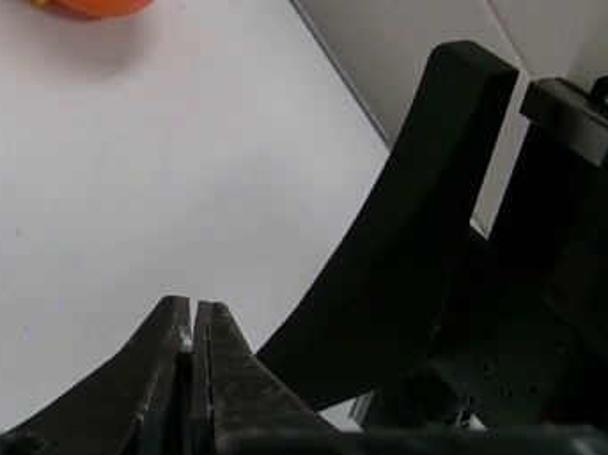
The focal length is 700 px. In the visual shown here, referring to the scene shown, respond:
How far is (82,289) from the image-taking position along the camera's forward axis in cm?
35.6

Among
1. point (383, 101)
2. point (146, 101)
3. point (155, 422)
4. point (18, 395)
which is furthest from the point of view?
point (383, 101)

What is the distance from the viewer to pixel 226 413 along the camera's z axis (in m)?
0.084

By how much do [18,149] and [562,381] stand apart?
29.4 cm

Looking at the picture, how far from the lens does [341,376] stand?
197 mm

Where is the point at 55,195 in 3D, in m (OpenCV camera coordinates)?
(-0.136, -0.017, 0.366)

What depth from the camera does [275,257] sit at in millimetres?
506

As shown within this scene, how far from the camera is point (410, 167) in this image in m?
0.176

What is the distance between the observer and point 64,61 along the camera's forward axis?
1.356 feet

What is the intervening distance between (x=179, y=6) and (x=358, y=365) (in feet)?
1.372

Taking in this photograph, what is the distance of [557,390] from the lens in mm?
179

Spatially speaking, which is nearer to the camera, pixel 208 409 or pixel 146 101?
pixel 208 409

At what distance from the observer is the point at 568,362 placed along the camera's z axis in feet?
0.572

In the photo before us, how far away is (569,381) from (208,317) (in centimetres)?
9.7

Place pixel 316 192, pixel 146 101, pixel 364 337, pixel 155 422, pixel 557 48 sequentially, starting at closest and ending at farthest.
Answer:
pixel 155 422, pixel 364 337, pixel 146 101, pixel 316 192, pixel 557 48

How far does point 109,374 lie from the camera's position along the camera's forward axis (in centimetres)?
9.7

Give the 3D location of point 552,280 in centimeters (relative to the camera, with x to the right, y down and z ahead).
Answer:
(5.8, 1.3, 17.2)

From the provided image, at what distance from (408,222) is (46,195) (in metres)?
0.251

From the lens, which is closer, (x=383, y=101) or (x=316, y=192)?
(x=316, y=192)

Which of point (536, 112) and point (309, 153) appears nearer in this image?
point (536, 112)

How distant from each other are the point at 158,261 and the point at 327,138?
0.912 feet

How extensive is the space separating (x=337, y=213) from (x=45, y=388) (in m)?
0.338

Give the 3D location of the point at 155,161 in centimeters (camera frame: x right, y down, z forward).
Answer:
(-9.7, -4.2, 44.3)
